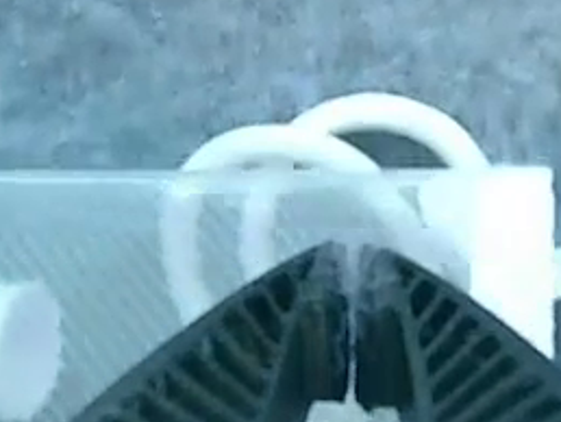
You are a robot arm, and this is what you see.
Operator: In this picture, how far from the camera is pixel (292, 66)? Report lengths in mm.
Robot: Depth: 158 millimetres.
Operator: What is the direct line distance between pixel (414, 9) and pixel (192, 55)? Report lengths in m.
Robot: It comes to 0.04 metres.
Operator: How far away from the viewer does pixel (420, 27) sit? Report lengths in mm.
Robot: The camera is 153 millimetres from pixel (420, 27).
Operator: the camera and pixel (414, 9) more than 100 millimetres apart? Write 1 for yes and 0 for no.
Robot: 1
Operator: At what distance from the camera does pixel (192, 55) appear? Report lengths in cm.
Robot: 16 centimetres, roughly.
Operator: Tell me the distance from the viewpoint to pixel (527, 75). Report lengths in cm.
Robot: About 15 centimetres from the camera.
